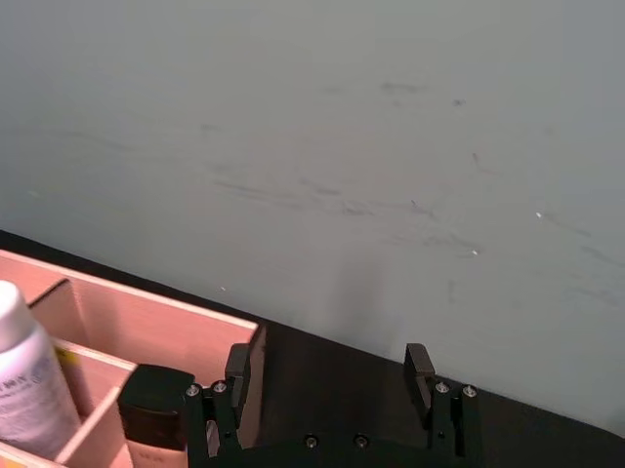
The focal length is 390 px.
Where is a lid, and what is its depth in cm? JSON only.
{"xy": [150, 400], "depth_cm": 20.8}
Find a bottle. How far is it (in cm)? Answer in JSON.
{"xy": [40, 419], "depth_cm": 23.4}
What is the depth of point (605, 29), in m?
0.251
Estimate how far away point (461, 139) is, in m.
0.314
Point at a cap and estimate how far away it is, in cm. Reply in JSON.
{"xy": [18, 322], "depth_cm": 20.5}
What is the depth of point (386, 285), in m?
0.410
